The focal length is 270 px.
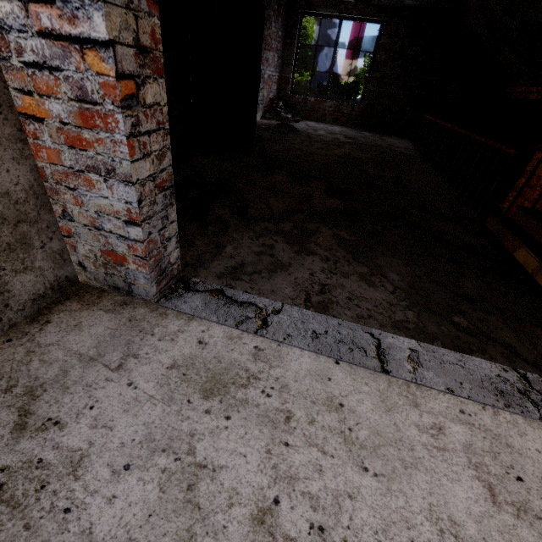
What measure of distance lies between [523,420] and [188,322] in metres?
1.71

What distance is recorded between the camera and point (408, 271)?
7.24 ft

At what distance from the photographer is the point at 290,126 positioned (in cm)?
730

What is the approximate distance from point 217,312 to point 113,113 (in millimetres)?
1039

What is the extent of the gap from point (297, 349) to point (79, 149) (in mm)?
1370

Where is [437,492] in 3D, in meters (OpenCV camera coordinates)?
(0.61, 0.81, 1.00)

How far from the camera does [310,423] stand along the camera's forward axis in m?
1.14

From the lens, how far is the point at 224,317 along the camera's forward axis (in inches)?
61.2

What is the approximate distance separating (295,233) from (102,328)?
1.68 metres

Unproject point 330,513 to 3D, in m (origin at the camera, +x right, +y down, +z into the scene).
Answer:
(0.20, 0.81, 0.91)

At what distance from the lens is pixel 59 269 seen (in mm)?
1508

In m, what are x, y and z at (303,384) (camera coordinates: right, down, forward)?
(0.15, 0.54, 1.28)

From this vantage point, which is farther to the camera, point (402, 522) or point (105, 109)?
point (105, 109)

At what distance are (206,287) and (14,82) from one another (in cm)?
123

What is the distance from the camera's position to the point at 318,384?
50.8 inches

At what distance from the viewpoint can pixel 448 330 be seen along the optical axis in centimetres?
169

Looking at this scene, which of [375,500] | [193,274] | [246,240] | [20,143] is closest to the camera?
[375,500]

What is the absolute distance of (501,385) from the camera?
140 cm

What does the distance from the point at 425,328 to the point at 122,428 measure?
5.51 feet

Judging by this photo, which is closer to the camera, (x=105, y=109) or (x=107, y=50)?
(x=107, y=50)

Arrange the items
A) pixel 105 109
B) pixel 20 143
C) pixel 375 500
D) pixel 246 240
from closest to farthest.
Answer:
pixel 375 500 < pixel 105 109 < pixel 20 143 < pixel 246 240

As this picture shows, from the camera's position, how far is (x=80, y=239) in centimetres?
145

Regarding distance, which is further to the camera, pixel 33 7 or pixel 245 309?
pixel 245 309
